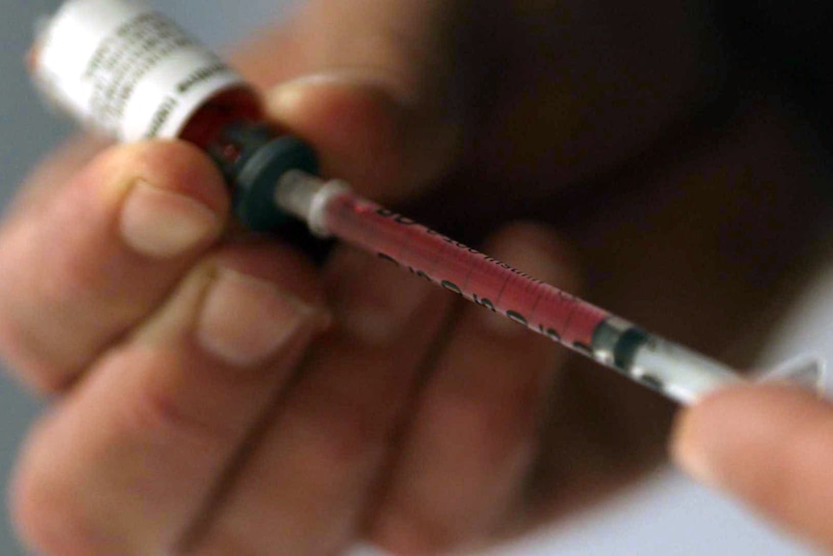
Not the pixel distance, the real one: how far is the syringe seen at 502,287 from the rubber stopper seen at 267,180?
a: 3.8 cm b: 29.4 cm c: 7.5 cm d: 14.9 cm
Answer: a: 3.8 cm
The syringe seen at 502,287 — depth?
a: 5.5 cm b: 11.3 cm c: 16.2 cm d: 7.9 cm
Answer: c: 16.2 cm
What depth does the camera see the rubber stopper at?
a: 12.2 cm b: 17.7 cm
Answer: b: 17.7 cm
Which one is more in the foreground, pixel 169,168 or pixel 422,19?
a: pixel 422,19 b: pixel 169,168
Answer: b: pixel 169,168
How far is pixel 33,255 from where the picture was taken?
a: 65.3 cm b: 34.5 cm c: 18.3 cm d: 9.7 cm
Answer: c: 18.3 cm
